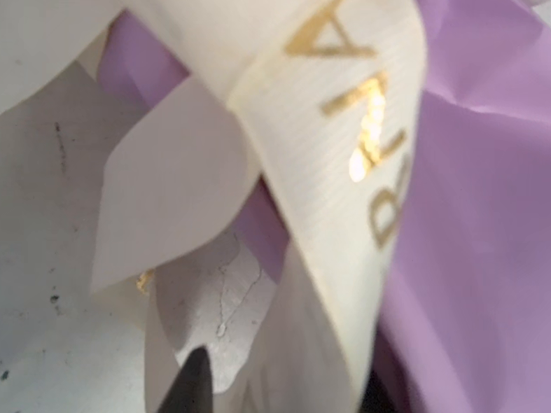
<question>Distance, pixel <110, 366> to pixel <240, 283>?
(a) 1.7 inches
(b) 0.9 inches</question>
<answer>(a)</answer>
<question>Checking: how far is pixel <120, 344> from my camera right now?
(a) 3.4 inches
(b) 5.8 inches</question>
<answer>(b)</answer>
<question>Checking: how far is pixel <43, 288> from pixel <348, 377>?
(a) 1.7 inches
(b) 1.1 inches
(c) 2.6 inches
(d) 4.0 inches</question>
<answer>(d)</answer>
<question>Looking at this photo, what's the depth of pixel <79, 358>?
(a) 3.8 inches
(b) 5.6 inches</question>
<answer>(b)</answer>
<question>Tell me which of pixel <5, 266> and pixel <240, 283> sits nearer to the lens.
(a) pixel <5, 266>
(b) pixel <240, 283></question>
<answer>(a)</answer>
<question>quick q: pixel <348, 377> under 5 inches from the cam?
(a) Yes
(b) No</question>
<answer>(a)</answer>
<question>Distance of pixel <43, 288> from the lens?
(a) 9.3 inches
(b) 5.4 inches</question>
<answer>(b)</answer>
